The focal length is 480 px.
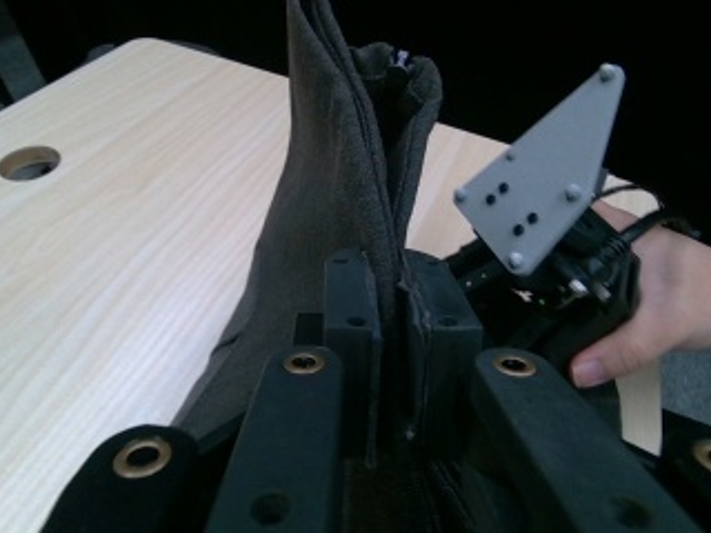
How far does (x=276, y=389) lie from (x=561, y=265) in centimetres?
17.0

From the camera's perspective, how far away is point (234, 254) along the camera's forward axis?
35.9 cm

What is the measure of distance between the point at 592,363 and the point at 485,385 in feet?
0.63

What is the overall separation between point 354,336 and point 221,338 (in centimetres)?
24.6

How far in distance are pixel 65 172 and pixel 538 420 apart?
444 millimetres

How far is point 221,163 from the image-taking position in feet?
1.41

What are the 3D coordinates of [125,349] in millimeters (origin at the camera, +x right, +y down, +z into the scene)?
(-144, 52, 297)

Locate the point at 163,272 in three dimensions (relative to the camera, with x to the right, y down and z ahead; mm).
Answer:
(-137, 4, 340)

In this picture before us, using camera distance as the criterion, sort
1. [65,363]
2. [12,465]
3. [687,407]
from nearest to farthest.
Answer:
1. [12,465]
2. [65,363]
3. [687,407]

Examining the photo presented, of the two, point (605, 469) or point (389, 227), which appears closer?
point (605, 469)

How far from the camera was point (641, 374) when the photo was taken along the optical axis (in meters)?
0.33

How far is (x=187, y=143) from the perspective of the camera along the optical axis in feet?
1.45

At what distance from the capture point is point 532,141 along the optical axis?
0.677ft

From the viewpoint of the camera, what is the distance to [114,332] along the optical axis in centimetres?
30.5

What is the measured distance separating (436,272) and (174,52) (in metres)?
0.57

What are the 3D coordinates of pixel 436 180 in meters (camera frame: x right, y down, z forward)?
(0.073, -0.078, 0.441)

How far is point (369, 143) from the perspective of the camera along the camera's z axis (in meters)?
0.12

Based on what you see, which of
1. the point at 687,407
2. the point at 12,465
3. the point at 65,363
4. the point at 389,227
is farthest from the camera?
the point at 687,407

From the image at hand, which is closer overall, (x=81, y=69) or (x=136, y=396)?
(x=136, y=396)

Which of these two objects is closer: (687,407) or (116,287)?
(116,287)

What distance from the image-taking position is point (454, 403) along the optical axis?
82 millimetres

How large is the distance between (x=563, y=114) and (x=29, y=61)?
204.9 centimetres

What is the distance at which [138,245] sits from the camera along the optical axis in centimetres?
35.5
